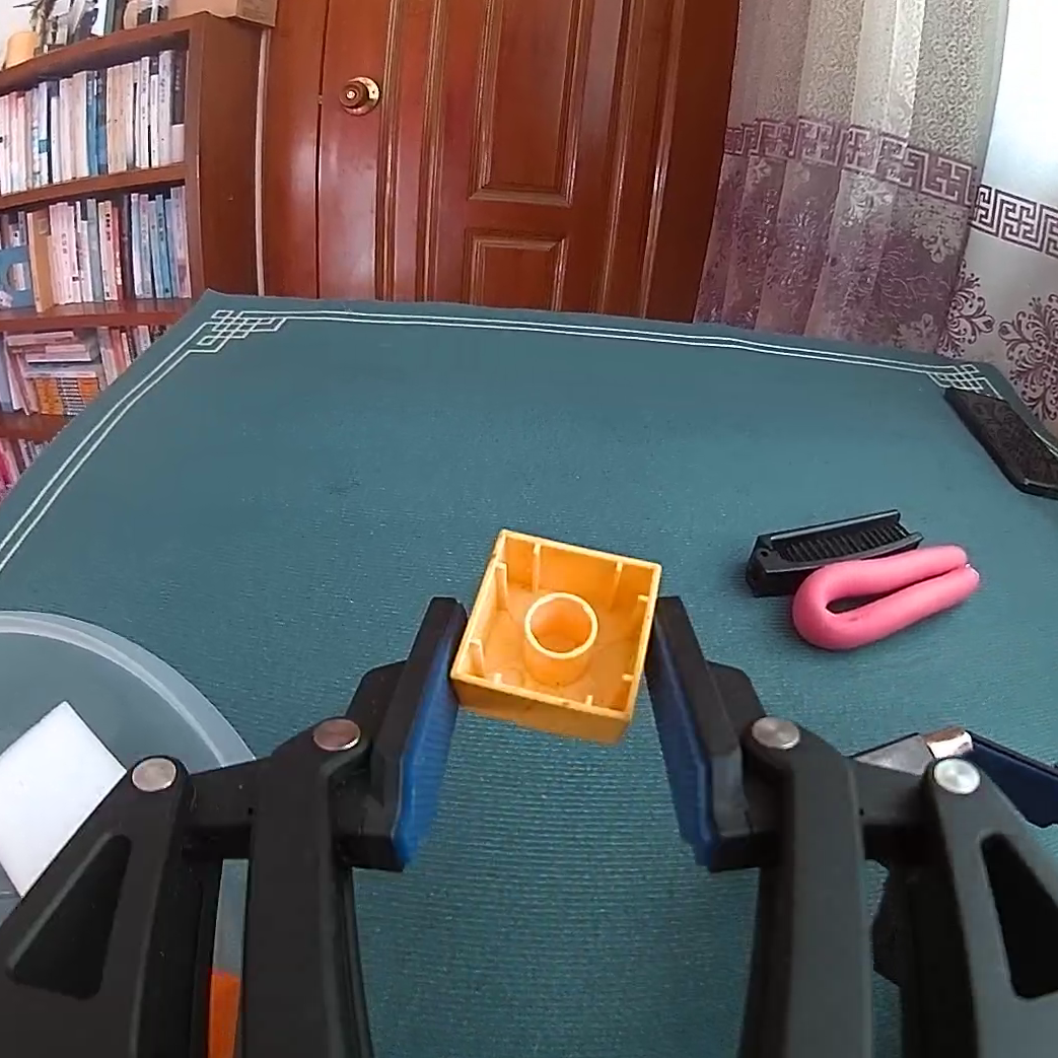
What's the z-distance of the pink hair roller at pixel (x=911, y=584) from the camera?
~24.8 cm

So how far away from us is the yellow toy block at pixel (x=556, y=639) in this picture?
~11.1 cm

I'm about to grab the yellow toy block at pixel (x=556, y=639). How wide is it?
~3.1 cm

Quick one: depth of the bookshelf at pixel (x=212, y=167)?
~83.9 cm

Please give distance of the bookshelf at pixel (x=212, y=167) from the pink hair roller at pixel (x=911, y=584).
~108.0 cm

